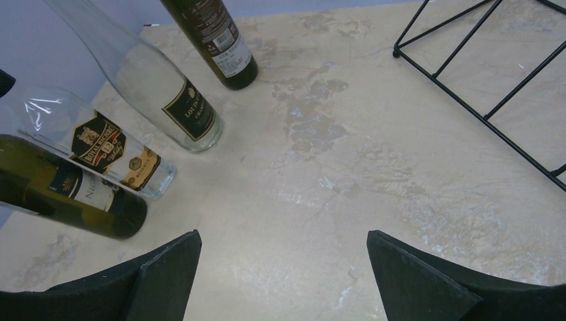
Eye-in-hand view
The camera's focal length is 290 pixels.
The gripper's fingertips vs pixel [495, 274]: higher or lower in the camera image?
Higher

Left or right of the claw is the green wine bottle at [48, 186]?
left

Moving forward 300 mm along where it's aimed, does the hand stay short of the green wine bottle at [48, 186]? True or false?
False

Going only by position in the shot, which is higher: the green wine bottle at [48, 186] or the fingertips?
The green wine bottle at [48, 186]

